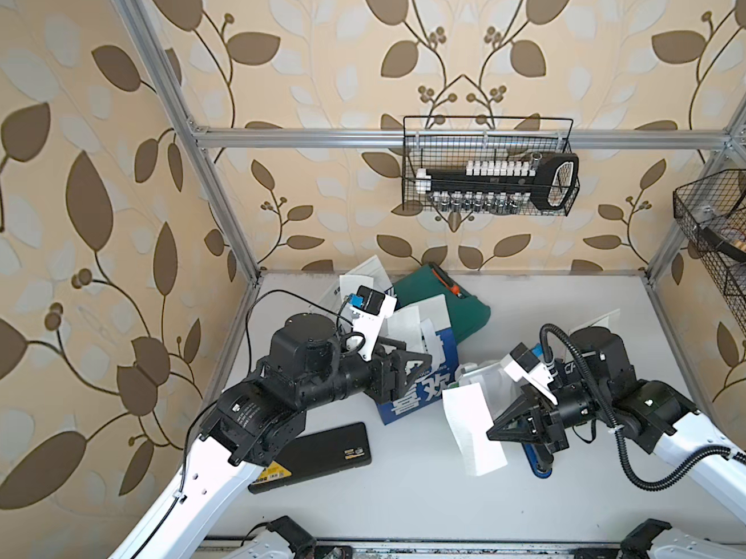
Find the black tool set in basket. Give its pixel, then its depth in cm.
(549, 180), 85.6 cm
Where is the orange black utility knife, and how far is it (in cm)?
(435, 268), 110.2 cm
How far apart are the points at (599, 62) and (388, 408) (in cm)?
82.2
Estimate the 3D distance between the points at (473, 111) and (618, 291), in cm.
64.8
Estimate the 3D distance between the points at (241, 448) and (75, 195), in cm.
52.1
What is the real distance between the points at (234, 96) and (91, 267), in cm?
45.5
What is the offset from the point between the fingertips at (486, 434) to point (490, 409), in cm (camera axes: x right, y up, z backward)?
0.5, 3.9, 0.8
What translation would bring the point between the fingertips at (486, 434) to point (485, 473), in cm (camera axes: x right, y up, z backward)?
0.0, -6.1, -1.1
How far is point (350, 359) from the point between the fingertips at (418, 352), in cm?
12.6
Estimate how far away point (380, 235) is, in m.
1.166
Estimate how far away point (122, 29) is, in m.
0.759
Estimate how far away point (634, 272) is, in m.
1.249
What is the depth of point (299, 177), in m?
1.028
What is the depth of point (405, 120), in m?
0.877
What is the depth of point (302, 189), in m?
1.048
